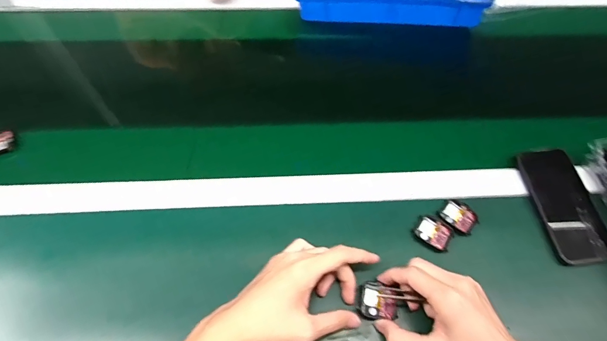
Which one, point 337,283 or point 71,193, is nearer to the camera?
point 337,283

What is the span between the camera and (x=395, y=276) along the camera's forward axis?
37.6 centimetres

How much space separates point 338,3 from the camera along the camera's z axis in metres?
0.630

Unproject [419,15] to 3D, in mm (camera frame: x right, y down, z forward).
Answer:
(216, -288, 613)

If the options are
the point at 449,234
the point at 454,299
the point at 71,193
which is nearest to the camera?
the point at 454,299

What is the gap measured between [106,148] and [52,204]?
100 mm

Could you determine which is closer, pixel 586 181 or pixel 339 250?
pixel 339 250

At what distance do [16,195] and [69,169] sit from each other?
0.069 meters

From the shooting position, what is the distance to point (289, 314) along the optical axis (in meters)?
0.346

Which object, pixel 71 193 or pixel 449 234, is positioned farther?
pixel 71 193

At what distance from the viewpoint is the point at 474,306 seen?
0.327 metres

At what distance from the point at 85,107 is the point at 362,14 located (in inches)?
31.21

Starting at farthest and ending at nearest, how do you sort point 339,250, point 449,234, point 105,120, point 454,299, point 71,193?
point 105,120 → point 71,193 → point 449,234 → point 339,250 → point 454,299

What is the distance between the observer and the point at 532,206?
1.434 feet

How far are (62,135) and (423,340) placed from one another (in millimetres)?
549

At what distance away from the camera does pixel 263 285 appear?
34.8 centimetres

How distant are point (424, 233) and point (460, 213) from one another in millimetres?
58

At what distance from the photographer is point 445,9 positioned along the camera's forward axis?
0.586m

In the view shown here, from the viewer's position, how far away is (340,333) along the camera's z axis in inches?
15.47

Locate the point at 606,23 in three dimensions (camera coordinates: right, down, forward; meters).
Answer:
(0.608, -0.294, 0.630)

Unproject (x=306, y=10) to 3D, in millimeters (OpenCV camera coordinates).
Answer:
(8, -309, 656)

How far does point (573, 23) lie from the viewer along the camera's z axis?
0.693 m

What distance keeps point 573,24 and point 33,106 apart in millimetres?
1441
